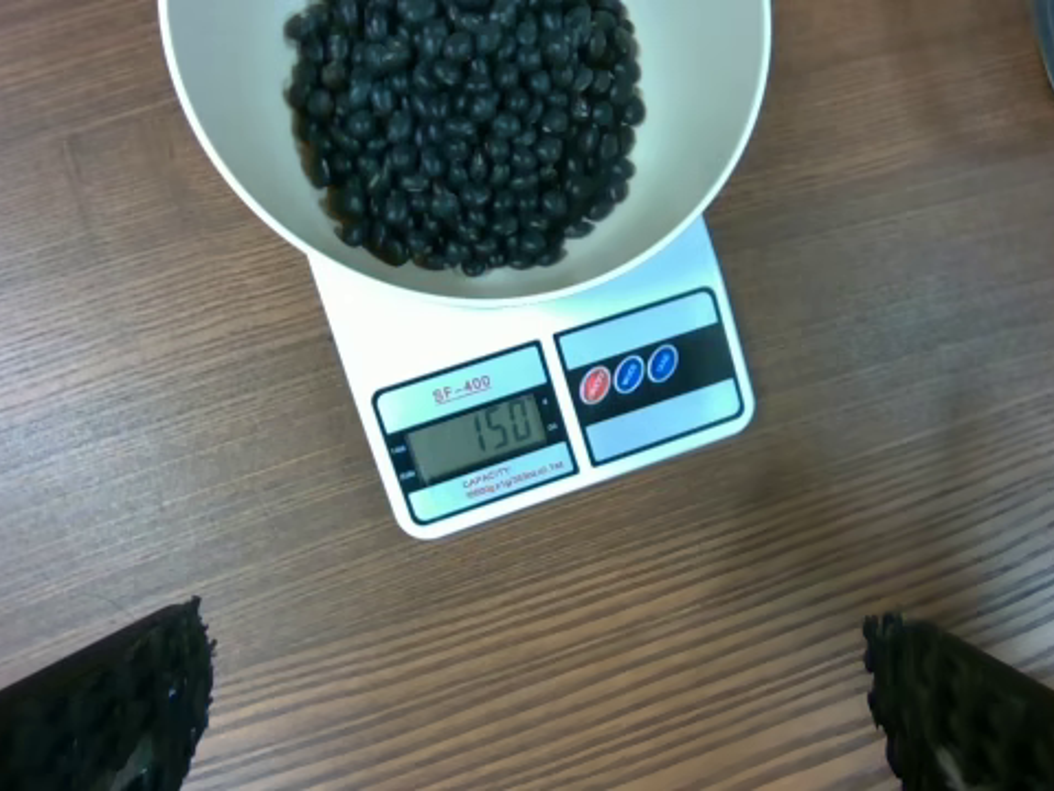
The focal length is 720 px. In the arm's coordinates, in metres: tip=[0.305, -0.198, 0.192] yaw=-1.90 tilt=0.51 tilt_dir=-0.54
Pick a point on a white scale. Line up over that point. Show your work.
White scale: pixel (528, 398)
Where the gripper would land: (500, 500)
Gap right in the picture ≈ 0.010 m
Gap up in the picture ≈ 0.041 m
Picture right, in the arm's axes = (cos(yaw), sin(yaw)) = (cos(-1.90), sin(-1.90)) = (-0.323, -0.946)
Picture up, in the arm's axes = (-sin(yaw), cos(yaw)) = (0.946, -0.323)
Move = gap right × picture right + gap up × picture up = 0.010 × (-0.323, -0.946) + 0.041 × (0.946, -0.323) = (0.036, -0.023) m
Target = tip + move = (0.305, -0.198) + (0.036, -0.023) = (0.341, -0.221) m
Distance to move = √(0.036² + (-0.023)²) = 0.043 m
Lined up before the move (within 0.02 m)? 0.043 ≥ 0.02, so no
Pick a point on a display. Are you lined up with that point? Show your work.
Display: pixel (479, 438)
Where the gripper would land: (500, 500)
Gap right in the picture ≈ -0.008 m
Gap up in the picture ≈ 0.025 m
Picture right, in the arm's axes = (cos(yaw), sin(yaw)) = (cos(-1.90), sin(-1.90)) = (-0.323, -0.946)
Picture up, in the arm's axes = (-sin(yaw), cos(yaw)) = (0.946, -0.323)
Move = gap right × picture right + gap up × picture up = -0.008 × (-0.323, -0.946) + 0.025 × (0.946, -0.323) = (0.026, -0.001) m
Target = tip + move = (0.305, -0.198) + (0.026, -0.001) = (0.331, -0.199) m
Distance to move = √(0.026² + (-0.001)²) = 0.026 m
Lined up (within 0.02 m)? 0.026 ≥ 0.02, so no
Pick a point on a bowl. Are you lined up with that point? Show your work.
Bowl: pixel (703, 40)
Where the gripper would land: (500, 500)
Gap right in the picture ≈ 0.064 m
Gap up in the picture ≈ 0.157 m
Picture right, in the arm's axes = (cos(yaw), sin(yaw)) = (cos(-1.90), sin(-1.90)) = (-0.323, -0.946)
Picture up, in the arm's axes = (-sin(yaw), cos(yaw)) = (0.946, -0.323)
Move = gap right × picture right + gap up × picture up = 0.064 × (-0.323, -0.946) + 0.157 × (0.946, -0.323) = (0.128, -0.111) m
Target = tip + move = (0.305, -0.198) + (0.128, -0.111) = (0.433, -0.309) m
Distance to move = √(0.128² + (-0.111)²) = 0.169 m
Lined up (within 0.02 m)? 0.169 ≥ 0.02, so no
